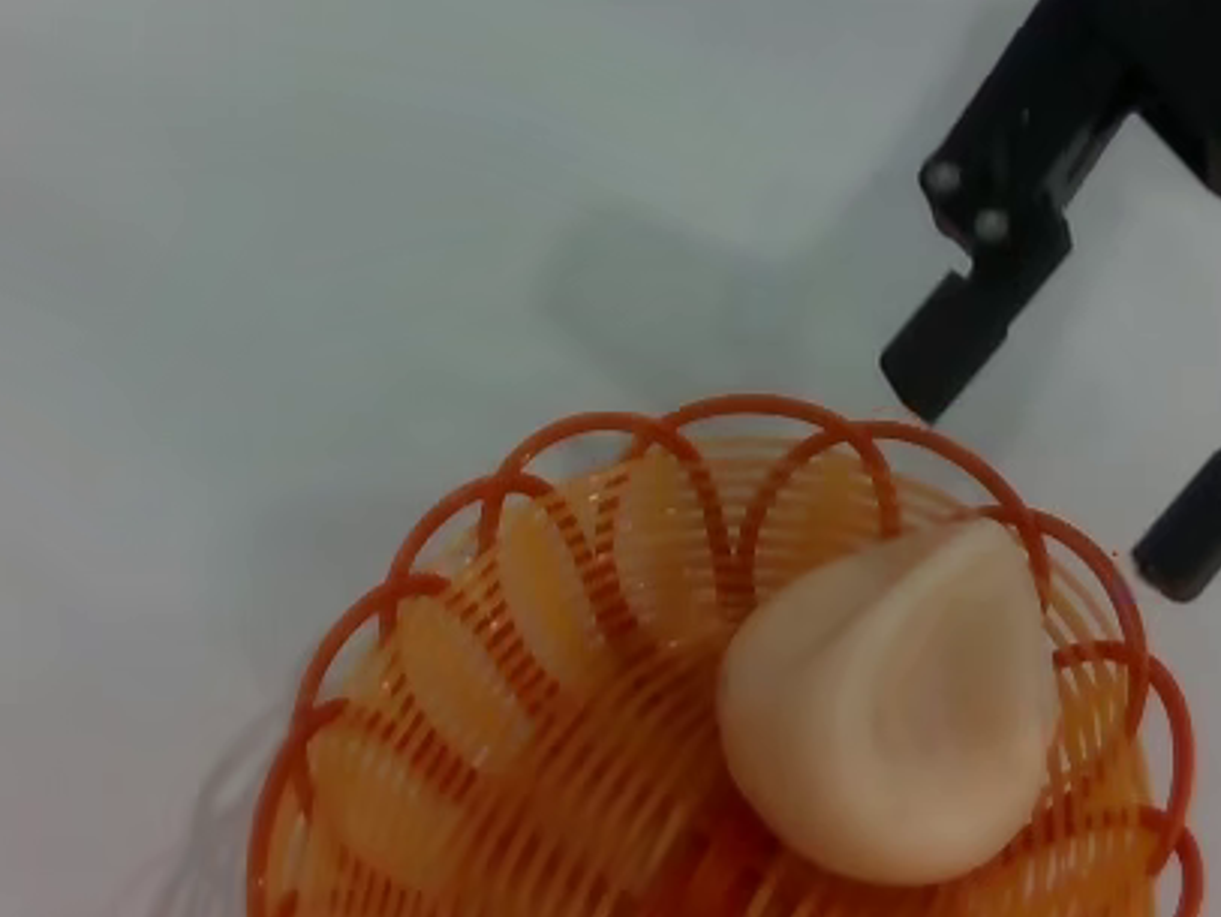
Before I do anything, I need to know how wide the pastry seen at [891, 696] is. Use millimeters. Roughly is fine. 54mm
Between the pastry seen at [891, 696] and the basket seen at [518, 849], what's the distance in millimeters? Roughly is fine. 66mm
